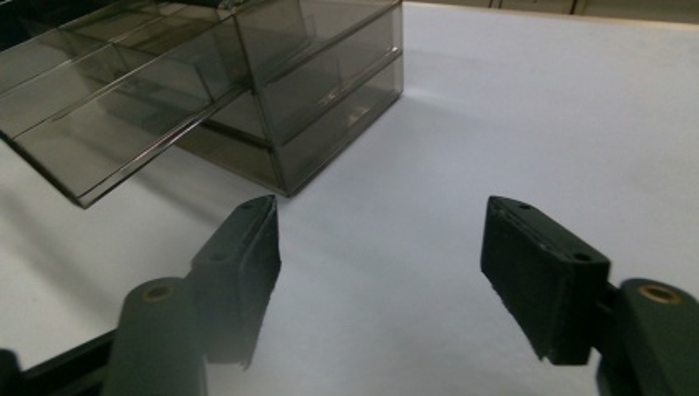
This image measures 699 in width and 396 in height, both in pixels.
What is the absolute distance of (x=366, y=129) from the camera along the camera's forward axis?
0.252 metres

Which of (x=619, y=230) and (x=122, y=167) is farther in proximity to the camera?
(x=619, y=230)

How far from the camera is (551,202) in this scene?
7.35 inches

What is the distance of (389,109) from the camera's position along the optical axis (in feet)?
0.876

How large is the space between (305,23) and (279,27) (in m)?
0.019

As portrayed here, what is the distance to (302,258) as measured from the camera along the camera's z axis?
18.0 centimetres

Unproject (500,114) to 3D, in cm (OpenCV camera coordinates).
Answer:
(10.4, -5.7, 24.7)

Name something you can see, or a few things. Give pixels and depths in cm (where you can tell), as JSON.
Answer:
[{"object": "box", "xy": [330, 91], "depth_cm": 21.1}, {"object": "pulled drawer", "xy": [124, 116]}]

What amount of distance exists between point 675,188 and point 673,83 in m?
0.115

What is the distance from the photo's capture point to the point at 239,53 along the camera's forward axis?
0.158 metres

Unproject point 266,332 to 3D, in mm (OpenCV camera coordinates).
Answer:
(-36, 58, 155)

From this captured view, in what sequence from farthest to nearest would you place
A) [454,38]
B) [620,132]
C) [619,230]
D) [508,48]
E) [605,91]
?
[454,38] → [508,48] → [605,91] → [620,132] → [619,230]

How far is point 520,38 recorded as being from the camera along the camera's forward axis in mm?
326

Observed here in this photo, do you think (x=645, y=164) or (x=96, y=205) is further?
(x=96, y=205)

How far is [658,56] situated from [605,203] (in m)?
0.180

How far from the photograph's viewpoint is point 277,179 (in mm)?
205

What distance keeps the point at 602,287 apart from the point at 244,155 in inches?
7.29

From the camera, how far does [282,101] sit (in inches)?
7.17
